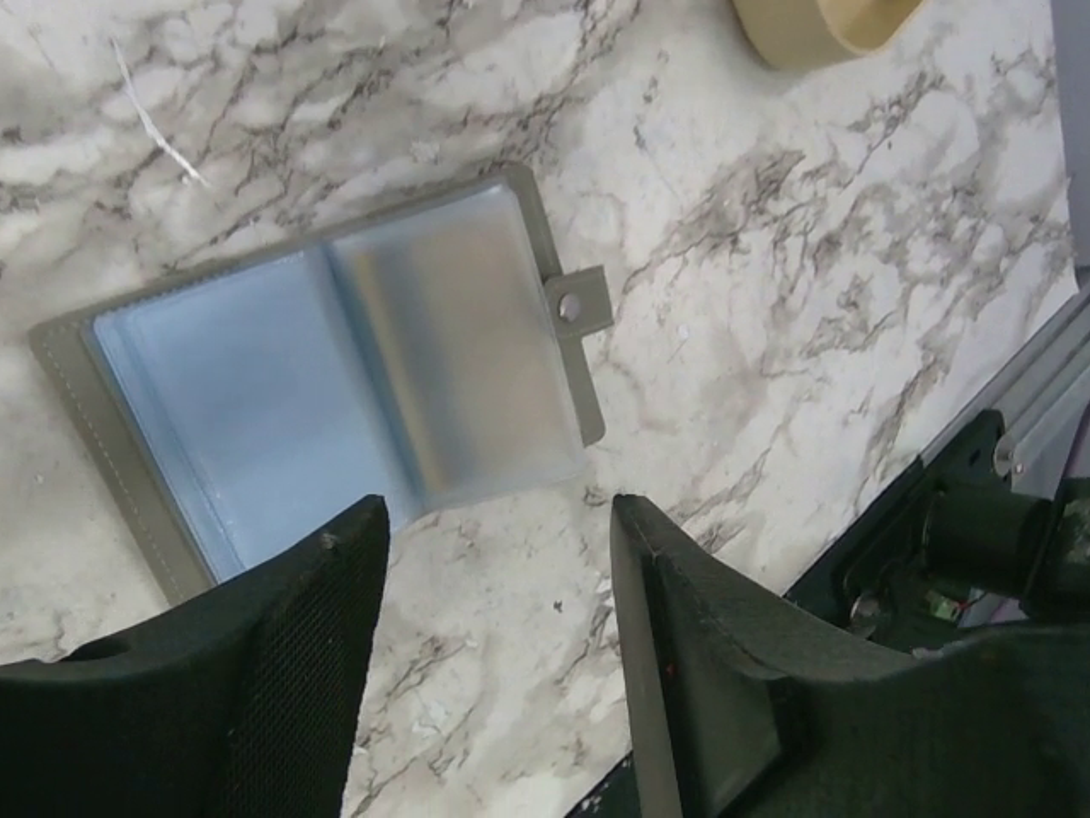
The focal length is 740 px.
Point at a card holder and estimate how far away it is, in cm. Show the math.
Position in the image: (349, 367)
Edge pixels: (101, 469), (607, 298)
Size in the image = sqrt((607 - 101)^2 + (469 - 298)^2) = 534 px
Physical size ≈ 16.2 cm
Distance = focal length * physical size / size in the image = 740 * 16.2 / 534 = 22.4 cm
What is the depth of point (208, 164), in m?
0.212
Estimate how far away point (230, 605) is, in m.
0.088
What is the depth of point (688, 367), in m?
0.336
